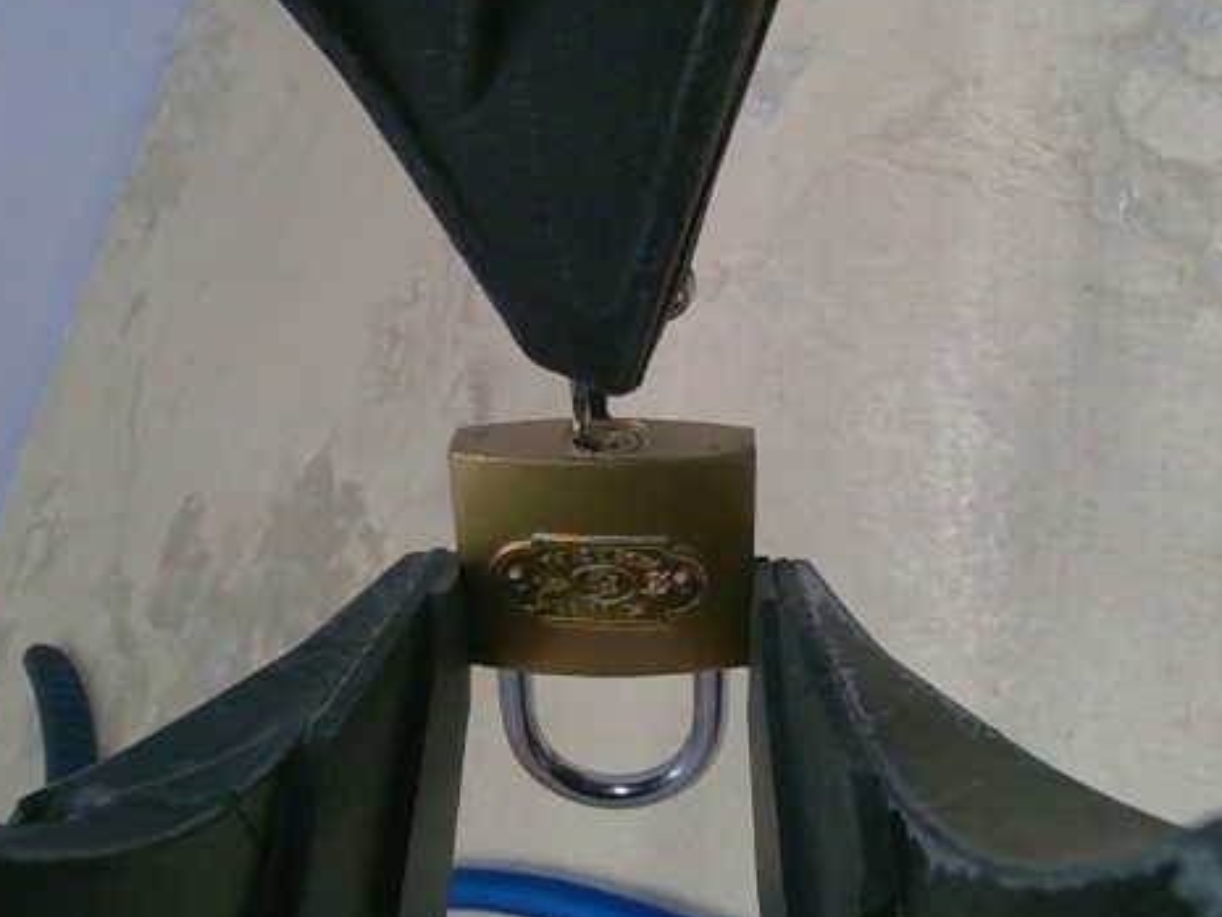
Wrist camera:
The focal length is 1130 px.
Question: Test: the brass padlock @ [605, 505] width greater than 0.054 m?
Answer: no

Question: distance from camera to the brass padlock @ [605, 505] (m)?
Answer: 0.132 m

